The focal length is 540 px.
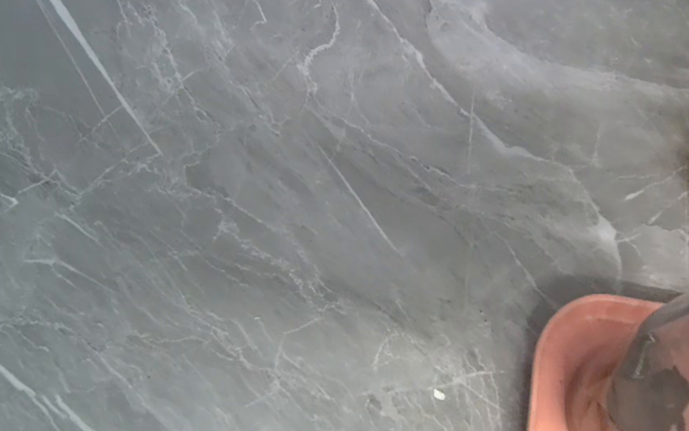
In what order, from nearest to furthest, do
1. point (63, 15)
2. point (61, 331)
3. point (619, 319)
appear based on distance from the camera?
point (619, 319) < point (61, 331) < point (63, 15)

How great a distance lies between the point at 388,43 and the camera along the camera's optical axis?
0.998ft

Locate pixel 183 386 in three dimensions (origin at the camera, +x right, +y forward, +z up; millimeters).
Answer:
(-71, 258, -74)

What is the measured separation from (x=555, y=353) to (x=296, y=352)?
122mm

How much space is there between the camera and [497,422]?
9.45 inches

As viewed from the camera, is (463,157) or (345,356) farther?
(463,157)

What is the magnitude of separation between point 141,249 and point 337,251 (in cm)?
9.3

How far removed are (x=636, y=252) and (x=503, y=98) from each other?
104 millimetres

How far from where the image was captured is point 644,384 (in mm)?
145

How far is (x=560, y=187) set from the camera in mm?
272

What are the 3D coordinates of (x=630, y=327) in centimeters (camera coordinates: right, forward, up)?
(13.9, 24.3, -5.1)

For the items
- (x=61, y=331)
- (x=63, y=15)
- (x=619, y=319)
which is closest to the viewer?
(x=619, y=319)

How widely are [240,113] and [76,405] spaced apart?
149mm

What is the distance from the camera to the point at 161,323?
0.878ft

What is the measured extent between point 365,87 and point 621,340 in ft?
0.58

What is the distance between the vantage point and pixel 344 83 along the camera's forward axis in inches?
11.76

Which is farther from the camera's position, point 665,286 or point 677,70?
point 677,70

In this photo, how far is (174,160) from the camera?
0.958 feet

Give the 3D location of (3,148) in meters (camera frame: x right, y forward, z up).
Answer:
(-0.163, 0.300, 0.029)

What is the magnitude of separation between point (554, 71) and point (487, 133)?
5.3 cm

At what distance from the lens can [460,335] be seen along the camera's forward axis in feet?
0.83

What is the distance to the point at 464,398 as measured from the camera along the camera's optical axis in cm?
24.5

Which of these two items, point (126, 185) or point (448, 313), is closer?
point (448, 313)
